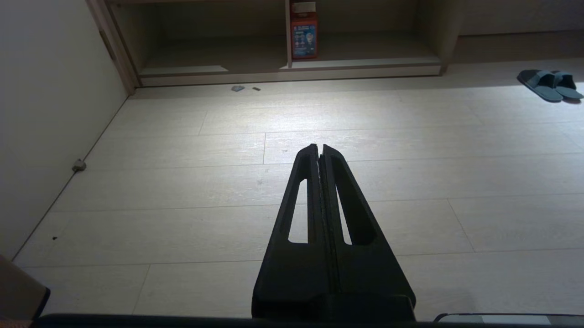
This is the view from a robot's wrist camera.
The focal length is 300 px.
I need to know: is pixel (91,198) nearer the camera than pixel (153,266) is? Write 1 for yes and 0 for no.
0
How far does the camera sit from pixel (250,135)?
48.6 in
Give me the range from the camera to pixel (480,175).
40.4 in
